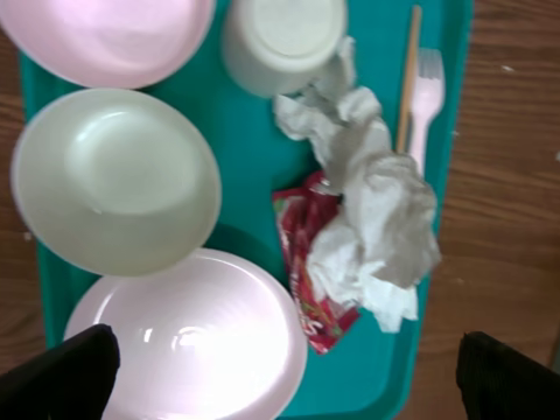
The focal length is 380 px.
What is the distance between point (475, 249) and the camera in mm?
338

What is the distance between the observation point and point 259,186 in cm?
29.4

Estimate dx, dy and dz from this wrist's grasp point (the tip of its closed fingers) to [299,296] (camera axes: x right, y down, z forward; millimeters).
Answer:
(13, 32, 194)

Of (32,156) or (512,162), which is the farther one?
(512,162)

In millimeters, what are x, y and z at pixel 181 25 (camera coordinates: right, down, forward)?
(-65, -123, 253)

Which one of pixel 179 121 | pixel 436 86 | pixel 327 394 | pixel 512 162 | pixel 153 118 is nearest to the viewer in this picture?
pixel 179 121

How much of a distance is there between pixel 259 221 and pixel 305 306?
0.075 metres

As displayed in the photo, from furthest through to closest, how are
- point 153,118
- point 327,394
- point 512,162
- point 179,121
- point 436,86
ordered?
point 327,394 > point 512,162 > point 436,86 > point 153,118 > point 179,121

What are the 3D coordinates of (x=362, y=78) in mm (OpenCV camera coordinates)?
(62, -98, 283)

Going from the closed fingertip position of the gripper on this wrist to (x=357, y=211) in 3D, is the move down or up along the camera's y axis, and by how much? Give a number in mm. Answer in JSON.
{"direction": "up", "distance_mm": 33}

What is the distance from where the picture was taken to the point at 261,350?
12.80 inches

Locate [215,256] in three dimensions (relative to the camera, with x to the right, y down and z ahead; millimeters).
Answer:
(-49, 35, 292)

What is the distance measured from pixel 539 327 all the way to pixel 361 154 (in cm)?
30.1

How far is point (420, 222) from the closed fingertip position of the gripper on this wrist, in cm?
15.4

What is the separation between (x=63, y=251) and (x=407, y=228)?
21.7 cm

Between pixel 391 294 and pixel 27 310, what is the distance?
287 millimetres

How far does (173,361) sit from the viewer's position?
31.8cm

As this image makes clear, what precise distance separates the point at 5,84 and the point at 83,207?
3.74 inches

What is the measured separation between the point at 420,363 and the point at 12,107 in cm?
39.9

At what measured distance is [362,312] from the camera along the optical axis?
13.17 inches

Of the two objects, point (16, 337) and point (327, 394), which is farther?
point (327, 394)

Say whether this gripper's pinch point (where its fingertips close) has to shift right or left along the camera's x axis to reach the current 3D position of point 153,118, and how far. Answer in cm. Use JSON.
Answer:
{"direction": "left", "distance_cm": 8.5}

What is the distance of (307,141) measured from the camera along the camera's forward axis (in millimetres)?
290

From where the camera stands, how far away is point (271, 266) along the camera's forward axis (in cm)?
31.1

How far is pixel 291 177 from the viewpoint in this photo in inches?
11.63

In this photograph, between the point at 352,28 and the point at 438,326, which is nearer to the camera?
the point at 352,28

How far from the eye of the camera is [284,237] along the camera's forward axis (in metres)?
0.291
